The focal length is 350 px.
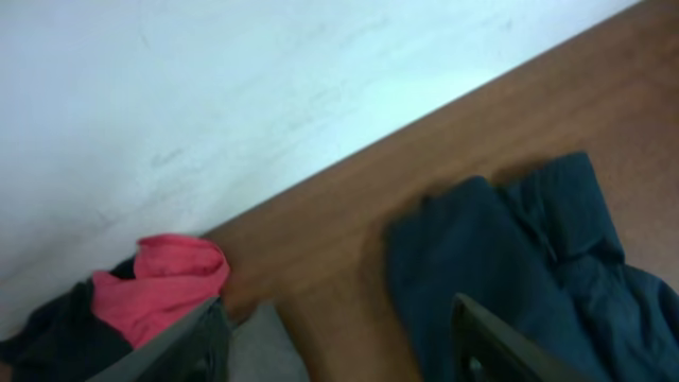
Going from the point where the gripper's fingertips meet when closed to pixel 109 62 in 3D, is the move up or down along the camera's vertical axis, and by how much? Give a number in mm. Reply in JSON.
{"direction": "up", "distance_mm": 139}

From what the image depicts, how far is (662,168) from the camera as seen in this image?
0.427m

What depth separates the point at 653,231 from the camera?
399mm

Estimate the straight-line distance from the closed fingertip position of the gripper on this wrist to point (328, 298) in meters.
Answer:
0.367

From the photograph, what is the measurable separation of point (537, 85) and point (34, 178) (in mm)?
639

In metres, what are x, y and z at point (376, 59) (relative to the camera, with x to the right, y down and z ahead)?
(0.042, -0.154, 0.401)

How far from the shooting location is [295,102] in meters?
0.399

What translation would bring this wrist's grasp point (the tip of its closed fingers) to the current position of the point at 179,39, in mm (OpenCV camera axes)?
(-133, -161, 191)

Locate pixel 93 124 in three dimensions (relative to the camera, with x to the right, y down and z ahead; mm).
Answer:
(-226, -62, 312)

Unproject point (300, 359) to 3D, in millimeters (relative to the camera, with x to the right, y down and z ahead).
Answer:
(-46, 197, 403)

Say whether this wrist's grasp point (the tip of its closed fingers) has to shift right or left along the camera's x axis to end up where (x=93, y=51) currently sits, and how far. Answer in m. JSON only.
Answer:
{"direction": "left", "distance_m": 0.191}

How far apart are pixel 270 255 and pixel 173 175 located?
0.169 metres

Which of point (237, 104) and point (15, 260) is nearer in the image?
point (237, 104)

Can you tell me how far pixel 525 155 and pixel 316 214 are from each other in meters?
0.303

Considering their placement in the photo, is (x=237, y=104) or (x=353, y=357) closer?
(x=237, y=104)

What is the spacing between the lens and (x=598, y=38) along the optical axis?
20.74 inches

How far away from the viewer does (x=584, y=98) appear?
1.609 ft

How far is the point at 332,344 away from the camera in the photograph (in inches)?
16.61

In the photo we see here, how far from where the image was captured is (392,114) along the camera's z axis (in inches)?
19.54

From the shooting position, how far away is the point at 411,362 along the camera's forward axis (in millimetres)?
395

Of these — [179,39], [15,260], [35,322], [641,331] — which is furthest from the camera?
[35,322]

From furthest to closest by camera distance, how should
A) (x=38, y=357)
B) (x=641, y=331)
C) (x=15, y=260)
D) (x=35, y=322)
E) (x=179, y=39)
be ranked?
(x=35, y=322), (x=38, y=357), (x=15, y=260), (x=641, y=331), (x=179, y=39)

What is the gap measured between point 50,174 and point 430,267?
41.6 centimetres

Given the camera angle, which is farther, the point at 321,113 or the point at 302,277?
the point at 302,277

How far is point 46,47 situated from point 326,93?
0.255 metres

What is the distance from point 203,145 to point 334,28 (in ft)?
0.633

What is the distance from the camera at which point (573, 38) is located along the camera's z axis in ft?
1.761
